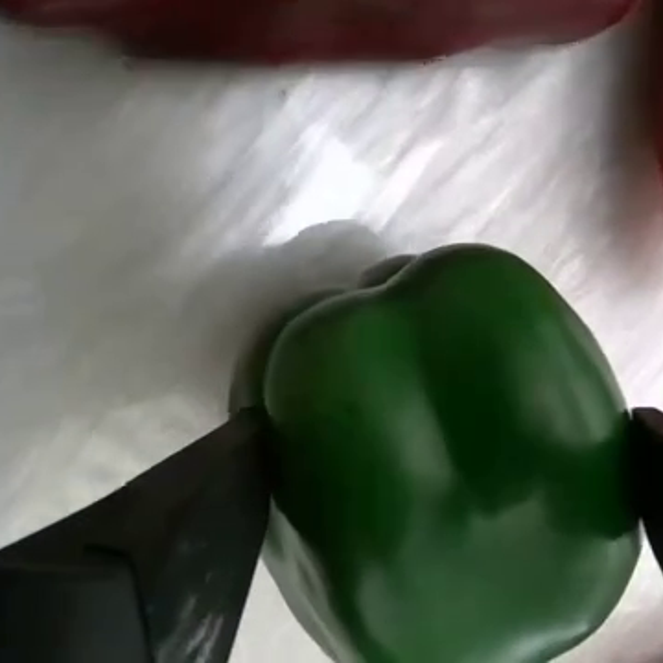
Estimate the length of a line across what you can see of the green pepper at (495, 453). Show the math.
Physical size ≈ 6.0 cm
Endpoints: (273, 499), (628, 426)
Apparent size = √((628 - 273)² + (499 - 426)²) = 362 px
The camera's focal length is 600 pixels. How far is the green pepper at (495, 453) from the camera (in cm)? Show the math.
Distance = focal length · physical size / apparent size = 600 · 6.0 / 362 = 9.9 cm
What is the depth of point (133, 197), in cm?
12.7
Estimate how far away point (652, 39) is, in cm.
16.1
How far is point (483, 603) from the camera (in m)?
0.092
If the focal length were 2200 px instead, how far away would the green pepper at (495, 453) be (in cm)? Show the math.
Distance = focal length · physical size / apparent size = 2200 · 6.0 / 362 = 36.5 cm
